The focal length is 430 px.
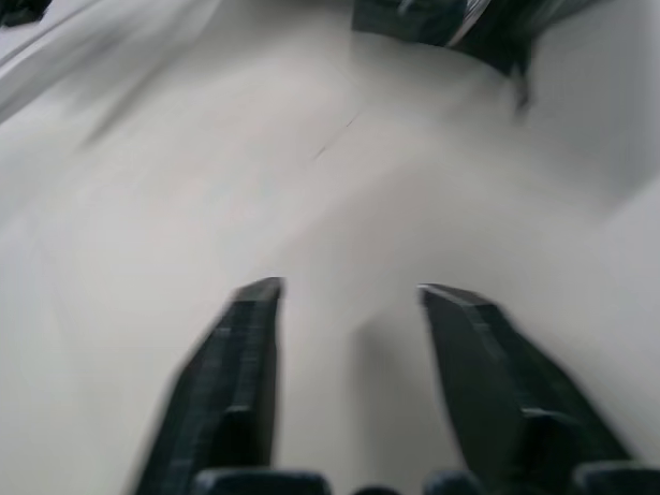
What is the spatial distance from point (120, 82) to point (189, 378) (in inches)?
9.63

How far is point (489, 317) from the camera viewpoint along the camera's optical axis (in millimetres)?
76

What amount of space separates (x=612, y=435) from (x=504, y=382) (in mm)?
17

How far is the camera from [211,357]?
2.58 inches

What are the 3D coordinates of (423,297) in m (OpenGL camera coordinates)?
(0.021, -0.011, -0.097)

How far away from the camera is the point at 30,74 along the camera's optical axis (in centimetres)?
29.7

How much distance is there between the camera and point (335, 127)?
17.2cm

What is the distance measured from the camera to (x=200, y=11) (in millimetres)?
260

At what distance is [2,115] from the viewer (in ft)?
0.924

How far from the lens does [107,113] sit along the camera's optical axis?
0.238 m

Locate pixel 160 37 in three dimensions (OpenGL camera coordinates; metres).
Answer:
(-0.105, 0.131, -0.261)

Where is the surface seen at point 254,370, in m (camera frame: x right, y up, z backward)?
(-0.011, -0.018, -0.063)

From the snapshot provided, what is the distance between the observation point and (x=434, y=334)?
0.095 metres

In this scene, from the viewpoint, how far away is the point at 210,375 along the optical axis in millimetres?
62

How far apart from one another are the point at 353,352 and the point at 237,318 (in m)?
0.033
